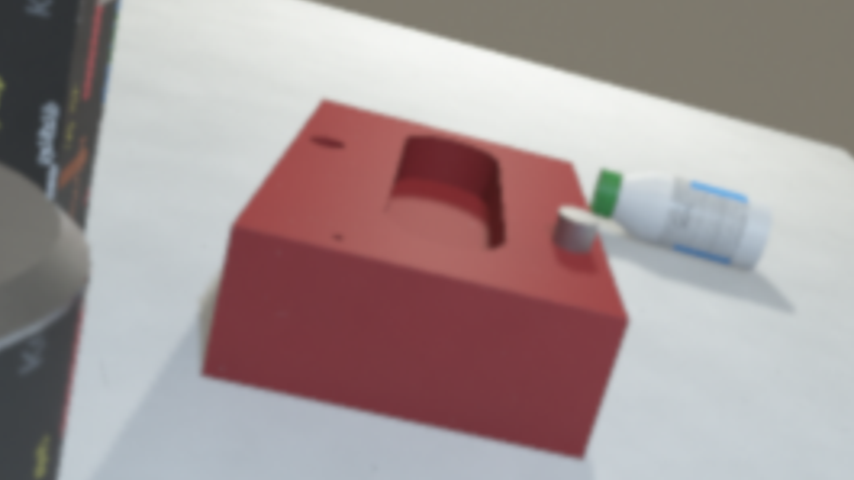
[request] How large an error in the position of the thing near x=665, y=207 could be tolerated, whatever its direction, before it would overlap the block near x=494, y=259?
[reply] 71 millimeters
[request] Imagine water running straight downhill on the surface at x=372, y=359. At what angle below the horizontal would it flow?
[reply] 90 deg
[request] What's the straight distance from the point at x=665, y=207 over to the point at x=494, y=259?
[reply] 259 millimeters
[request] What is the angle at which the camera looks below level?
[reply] 20 deg
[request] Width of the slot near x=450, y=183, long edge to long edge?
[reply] 47 millimeters
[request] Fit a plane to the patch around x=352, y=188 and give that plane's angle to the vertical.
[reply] 90 deg
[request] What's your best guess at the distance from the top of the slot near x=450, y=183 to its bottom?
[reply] 24 millimeters
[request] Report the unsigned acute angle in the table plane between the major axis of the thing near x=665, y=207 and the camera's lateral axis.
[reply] 8 deg
